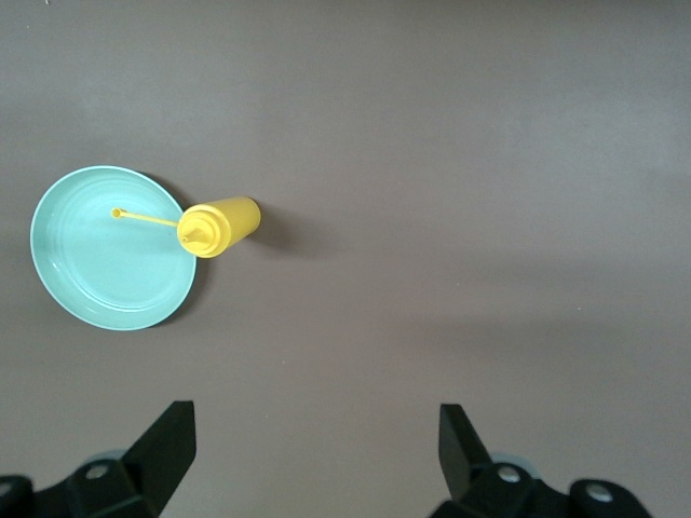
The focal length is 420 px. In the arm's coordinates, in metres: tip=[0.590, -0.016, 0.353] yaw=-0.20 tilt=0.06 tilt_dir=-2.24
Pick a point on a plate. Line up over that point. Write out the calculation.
Plate: at (121, 274)
Spot straight below the gripper: (344, 260)
Offset right in the picture ≈ -0.275 m
Offset up in the picture ≈ -0.016 m
Picture right, in the arm's axes = (cos(yaw), sin(yaw)) = (cos(-0.20), sin(-0.20)) = (0.980, -0.199)
Picture up, in the arm's axes = (-sin(yaw), cos(yaw)) = (0.199, 0.980)
Move = offset right × picture right + offset up × picture up = -0.275 × (0.980, -0.199) + (-0.016) × (0.199, 0.980) = (-0.273, 0.039) m
New position = tip + move = (0.590, -0.016) + (-0.273, 0.039) = (0.317, 0.023) m
Distance to move = √((-0.273)² + 0.039²) = 0.276 m
Lined up to begin with (within 0.02 m)? 0.276 ≥ 0.02, so no
